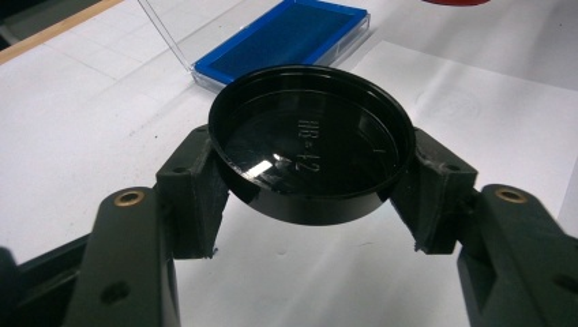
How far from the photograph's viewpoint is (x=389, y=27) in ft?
0.863

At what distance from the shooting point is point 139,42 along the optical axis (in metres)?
0.311

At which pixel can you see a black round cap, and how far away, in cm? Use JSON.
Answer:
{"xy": [312, 146], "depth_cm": 10.8}

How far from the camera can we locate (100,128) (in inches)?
9.09

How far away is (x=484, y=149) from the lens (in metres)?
0.171

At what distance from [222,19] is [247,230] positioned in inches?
9.96

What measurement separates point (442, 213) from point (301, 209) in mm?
38

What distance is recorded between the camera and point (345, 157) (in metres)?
0.106

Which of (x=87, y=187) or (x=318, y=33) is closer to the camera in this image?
(x=87, y=187)

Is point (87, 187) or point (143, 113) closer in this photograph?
point (87, 187)

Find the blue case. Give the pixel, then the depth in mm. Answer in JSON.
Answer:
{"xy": [286, 34], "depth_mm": 252}

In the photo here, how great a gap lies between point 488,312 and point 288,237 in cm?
10.1

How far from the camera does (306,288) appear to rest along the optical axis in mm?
138

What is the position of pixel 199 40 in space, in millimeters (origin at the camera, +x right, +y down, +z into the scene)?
(-90, -124, 296)

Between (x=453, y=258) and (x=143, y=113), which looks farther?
(x=143, y=113)

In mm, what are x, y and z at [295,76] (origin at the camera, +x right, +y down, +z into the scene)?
(2, -36, 122)

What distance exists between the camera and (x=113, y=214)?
68mm

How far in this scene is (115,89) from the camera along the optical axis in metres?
0.262

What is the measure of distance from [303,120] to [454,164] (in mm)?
57
